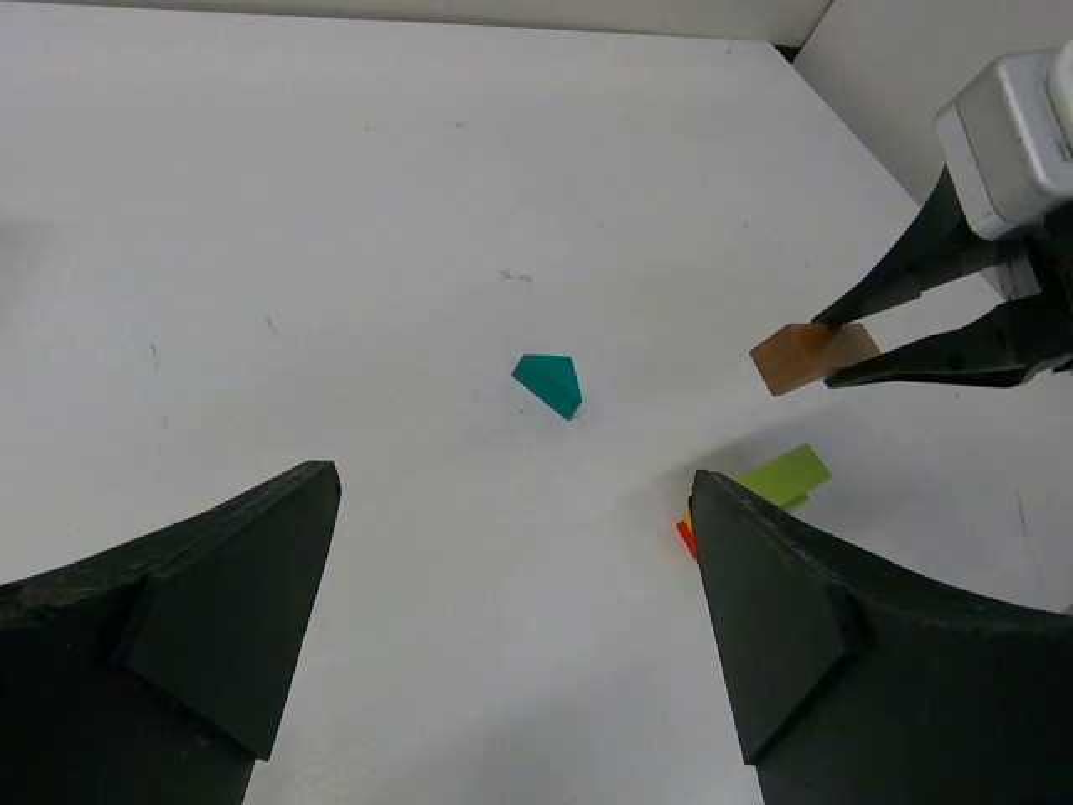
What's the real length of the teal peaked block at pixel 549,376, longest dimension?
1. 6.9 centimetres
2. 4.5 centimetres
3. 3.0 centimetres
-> 2
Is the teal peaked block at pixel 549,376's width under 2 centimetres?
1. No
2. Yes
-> 1
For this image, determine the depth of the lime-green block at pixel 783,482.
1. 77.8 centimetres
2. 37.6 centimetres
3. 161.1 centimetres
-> 2
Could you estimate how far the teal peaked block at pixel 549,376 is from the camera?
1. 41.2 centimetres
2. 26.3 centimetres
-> 1
